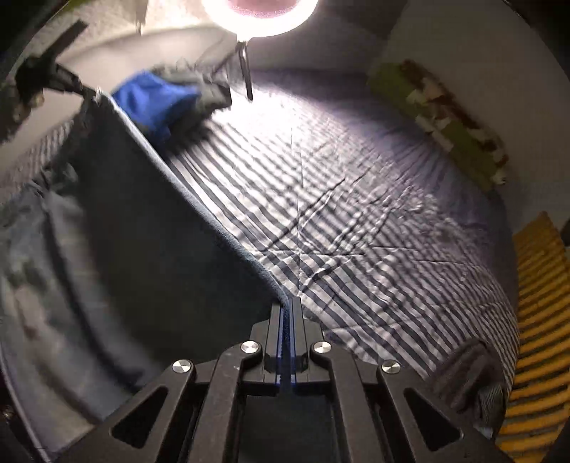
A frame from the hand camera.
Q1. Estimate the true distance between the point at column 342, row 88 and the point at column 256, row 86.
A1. about 0.424 metres

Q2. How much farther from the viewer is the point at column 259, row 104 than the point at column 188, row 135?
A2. about 0.123 metres

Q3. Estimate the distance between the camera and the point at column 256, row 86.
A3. about 0.531 metres

